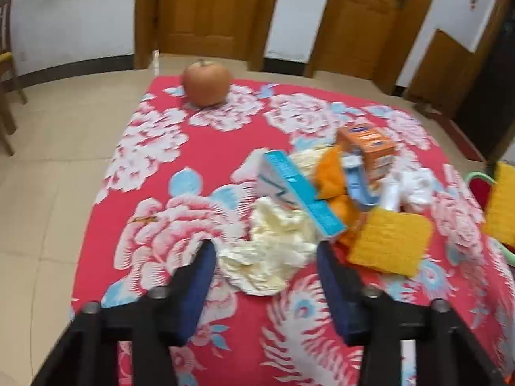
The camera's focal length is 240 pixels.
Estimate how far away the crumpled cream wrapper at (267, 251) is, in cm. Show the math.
Real span ≈ 7.3 cm
Edges: (240, 290), (298, 209)
Apparent span = √((298 - 240)² + (290 - 209)²) = 100 px
Depth = focal length × real span / apparent span = 240 × 7.3 / 100 = 17.5 cm
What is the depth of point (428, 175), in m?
0.250
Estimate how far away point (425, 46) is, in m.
1.712
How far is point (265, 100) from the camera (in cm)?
36.8
